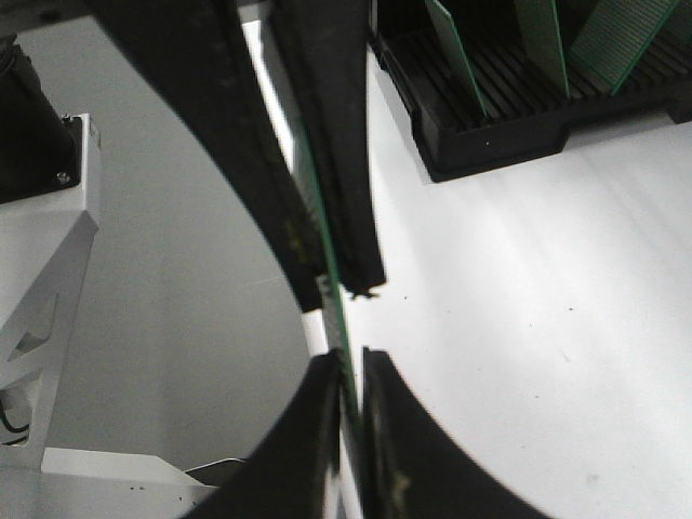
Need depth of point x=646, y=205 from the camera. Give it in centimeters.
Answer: 33.9
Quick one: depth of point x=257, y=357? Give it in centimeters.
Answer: 104.1
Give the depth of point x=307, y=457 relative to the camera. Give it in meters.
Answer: 0.075
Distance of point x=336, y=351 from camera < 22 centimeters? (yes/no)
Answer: Yes
